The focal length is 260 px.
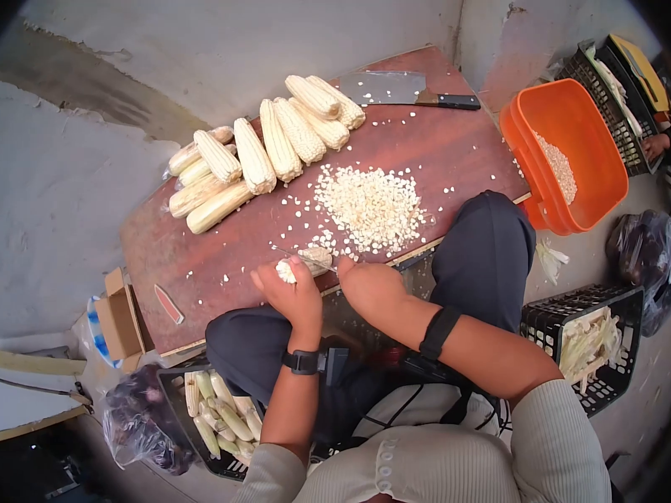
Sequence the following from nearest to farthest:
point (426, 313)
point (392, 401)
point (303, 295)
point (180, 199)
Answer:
1. point (426, 313)
2. point (303, 295)
3. point (392, 401)
4. point (180, 199)

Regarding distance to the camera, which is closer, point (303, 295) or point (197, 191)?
point (303, 295)

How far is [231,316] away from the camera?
386mm

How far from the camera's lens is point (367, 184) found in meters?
0.448

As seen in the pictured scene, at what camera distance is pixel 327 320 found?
2.454 feet

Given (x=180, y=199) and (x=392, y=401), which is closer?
(x=392, y=401)

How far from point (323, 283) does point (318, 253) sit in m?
0.072

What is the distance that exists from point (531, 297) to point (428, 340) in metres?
0.649

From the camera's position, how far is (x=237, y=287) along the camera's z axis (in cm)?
49.3

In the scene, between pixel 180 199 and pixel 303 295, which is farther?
pixel 180 199

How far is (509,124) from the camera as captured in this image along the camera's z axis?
380 millimetres

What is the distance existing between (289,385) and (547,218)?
0.581m

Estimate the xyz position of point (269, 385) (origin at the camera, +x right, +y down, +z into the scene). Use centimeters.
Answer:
(-10.4, 21.6, 36.4)

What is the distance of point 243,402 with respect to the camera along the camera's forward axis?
0.653m

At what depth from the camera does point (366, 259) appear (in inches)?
18.02

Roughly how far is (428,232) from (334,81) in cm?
37.0

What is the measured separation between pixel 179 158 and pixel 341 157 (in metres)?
0.356

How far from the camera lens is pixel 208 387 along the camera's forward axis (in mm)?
646

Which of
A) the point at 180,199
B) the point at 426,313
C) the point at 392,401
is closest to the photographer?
the point at 426,313

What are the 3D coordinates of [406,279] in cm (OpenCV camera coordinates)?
(20.4, 8.0, 71.1)

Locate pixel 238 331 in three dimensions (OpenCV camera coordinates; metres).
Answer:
(-0.151, 0.126, 0.366)

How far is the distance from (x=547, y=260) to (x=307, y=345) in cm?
79.3

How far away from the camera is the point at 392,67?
0.439m
